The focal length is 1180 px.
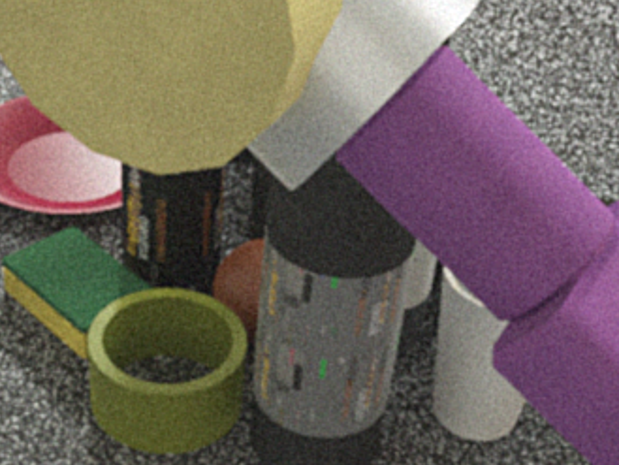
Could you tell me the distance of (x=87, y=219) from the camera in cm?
84.3

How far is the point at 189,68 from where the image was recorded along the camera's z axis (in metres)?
0.325

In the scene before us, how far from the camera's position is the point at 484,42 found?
43.80 inches

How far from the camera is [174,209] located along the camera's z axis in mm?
727

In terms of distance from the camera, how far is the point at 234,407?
0.681 metres

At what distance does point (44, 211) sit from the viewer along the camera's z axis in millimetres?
846

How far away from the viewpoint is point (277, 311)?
0.600 metres

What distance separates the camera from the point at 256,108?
0.322 meters

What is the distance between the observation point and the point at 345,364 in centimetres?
60.5
